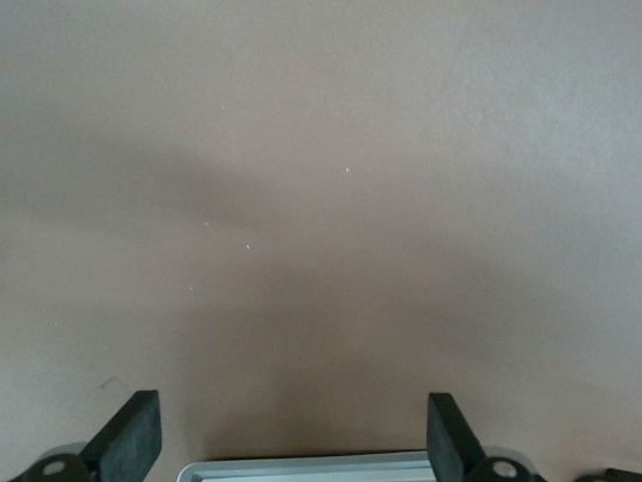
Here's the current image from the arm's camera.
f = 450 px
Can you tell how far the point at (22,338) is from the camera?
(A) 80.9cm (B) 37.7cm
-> B
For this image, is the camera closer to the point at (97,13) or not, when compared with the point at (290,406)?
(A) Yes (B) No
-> A
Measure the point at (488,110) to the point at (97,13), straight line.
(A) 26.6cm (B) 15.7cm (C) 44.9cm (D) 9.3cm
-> A
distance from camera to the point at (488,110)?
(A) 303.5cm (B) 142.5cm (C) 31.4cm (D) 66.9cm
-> C
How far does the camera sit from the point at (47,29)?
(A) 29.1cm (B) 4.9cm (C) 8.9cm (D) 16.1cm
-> A
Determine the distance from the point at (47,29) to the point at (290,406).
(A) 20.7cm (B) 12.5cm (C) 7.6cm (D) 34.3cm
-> D
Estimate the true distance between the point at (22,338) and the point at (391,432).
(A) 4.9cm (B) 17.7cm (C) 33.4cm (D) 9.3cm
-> C
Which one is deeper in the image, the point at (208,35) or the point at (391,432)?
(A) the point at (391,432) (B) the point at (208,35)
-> A
